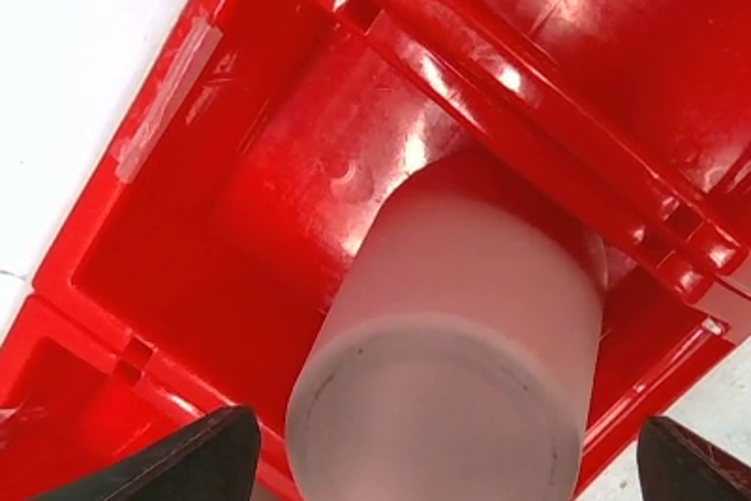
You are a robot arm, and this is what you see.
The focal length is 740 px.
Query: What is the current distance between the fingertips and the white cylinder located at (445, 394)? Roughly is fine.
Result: 0.01 m
